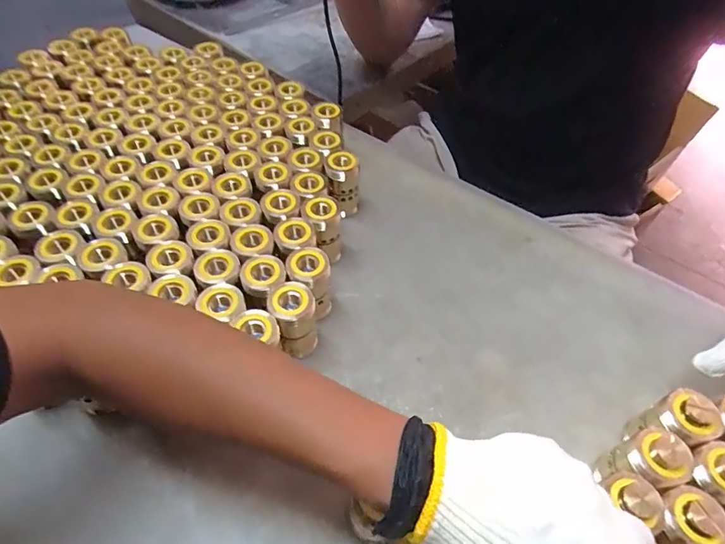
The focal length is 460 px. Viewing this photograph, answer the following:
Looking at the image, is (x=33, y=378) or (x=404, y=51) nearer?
(x=33, y=378)

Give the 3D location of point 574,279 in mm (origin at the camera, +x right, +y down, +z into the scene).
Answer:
(239, 9, 523)

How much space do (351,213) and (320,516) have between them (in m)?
0.34

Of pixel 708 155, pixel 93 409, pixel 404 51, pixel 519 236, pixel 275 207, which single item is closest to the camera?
pixel 93 409

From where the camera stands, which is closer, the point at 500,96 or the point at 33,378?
the point at 33,378

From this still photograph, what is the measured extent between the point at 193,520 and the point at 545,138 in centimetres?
62.2

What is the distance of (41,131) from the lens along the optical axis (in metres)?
0.53

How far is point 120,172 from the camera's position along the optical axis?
1.631 ft

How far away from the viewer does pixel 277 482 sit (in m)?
0.37

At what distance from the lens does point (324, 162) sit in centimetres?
51.8

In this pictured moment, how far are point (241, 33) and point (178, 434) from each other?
740 millimetres

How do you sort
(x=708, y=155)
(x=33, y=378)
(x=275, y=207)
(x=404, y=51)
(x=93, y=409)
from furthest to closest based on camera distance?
(x=708, y=155)
(x=404, y=51)
(x=275, y=207)
(x=93, y=409)
(x=33, y=378)

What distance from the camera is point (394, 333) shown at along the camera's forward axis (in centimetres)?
46.7

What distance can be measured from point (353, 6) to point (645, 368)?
0.60 meters

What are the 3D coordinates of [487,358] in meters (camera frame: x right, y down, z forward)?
(0.122, 0.085, 0.454)

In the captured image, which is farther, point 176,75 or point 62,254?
point 176,75

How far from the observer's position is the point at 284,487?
0.37 metres

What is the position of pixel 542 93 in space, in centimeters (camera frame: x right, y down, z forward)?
(25.3, -25.1, 65.1)

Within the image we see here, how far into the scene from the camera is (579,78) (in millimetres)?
621

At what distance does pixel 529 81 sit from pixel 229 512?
2.111ft

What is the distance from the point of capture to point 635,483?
31.4cm

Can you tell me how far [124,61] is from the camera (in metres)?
0.63

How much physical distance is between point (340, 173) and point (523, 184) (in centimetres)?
33.5
